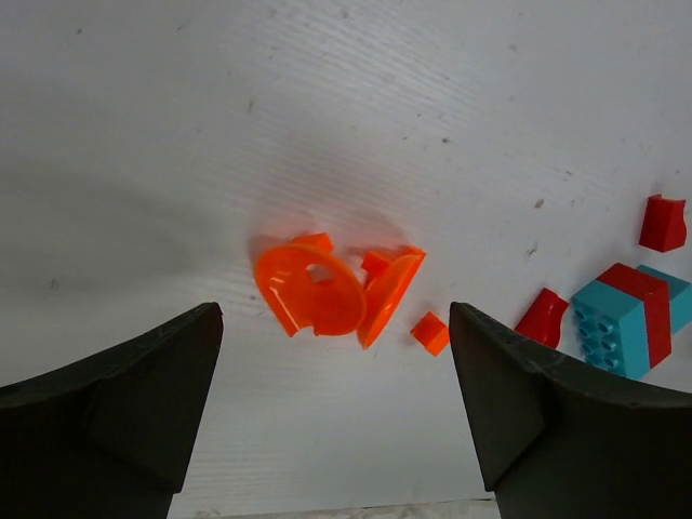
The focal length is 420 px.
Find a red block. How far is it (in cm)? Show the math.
Position in the image: (633, 281)
Opposite edges: (622, 264), (670, 345)
Size in the image = √((670 - 622)² + (345 - 264)²) = 94 px
Physical size ≈ 6.1 cm
Distance = focal length × physical size / size in the image = 420 × 6.1 / 94 = 27.3 cm
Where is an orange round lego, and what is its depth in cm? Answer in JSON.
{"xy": [328, 303], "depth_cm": 17.8}
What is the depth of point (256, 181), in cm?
16.2
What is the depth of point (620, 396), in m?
0.07
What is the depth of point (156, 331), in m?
0.11
